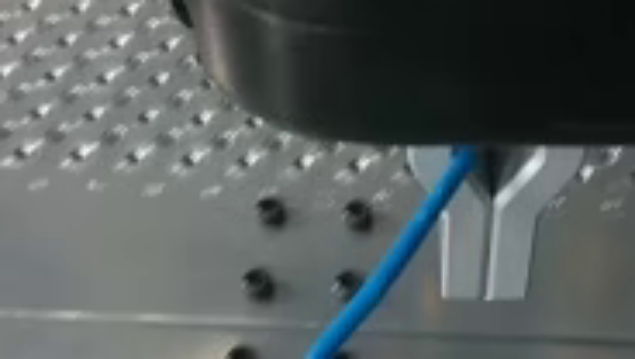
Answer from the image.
Using depth, how far is pixel <446, 343> from pixel <77, 239>?
~12.9 cm
Determine the distance from pixel <129, 308> to pixel <346, 191>.
~8.4 cm
What is the distance between the camera and pixel <284, 267>?
~34.6 cm
how far apart pixel <191, 101> and pixel <32, 305>
~10.1 cm
What's the distance to pixel <446, 343> from the camera position?
~32.2 cm
